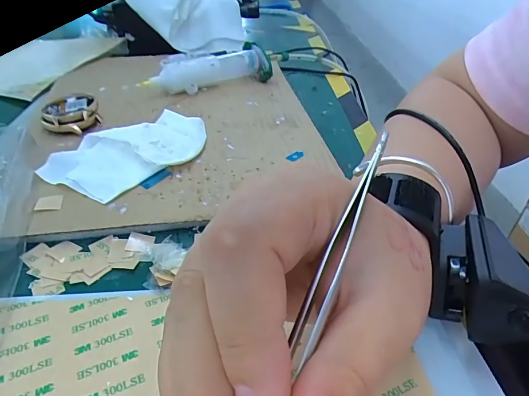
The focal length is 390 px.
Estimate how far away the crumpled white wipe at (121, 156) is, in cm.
29.3
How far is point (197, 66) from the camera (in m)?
0.392
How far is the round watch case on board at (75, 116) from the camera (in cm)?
33.5
